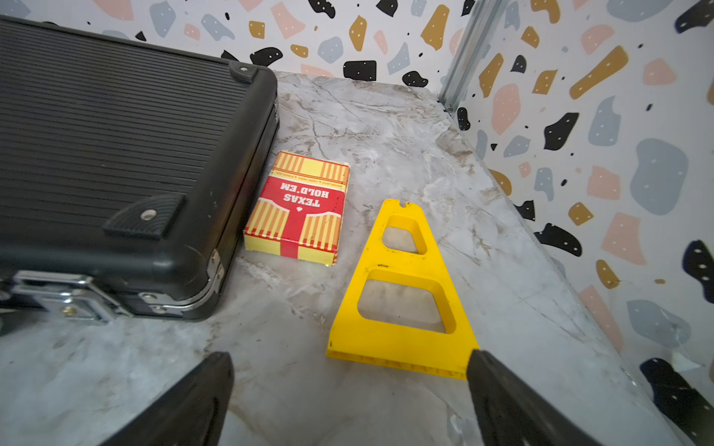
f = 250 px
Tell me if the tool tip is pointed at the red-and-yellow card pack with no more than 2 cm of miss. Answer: no
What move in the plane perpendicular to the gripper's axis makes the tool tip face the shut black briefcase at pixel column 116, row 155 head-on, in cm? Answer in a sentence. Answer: You point straight at the shut black briefcase after moving 13.4 cm to the left and 5.7 cm up.
